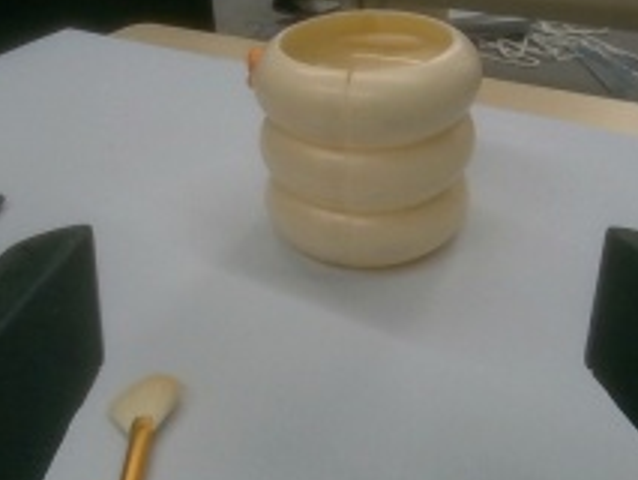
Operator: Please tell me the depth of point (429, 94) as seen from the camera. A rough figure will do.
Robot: Its depth is about 27 cm.
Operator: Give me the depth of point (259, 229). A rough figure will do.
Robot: Around 35 cm.
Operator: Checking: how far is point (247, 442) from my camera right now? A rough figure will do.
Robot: Somewhere near 24 cm.
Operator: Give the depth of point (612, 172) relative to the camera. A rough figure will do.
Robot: It's roughly 38 cm from the lens.
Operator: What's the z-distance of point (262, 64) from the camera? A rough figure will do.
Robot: That's 29 cm.
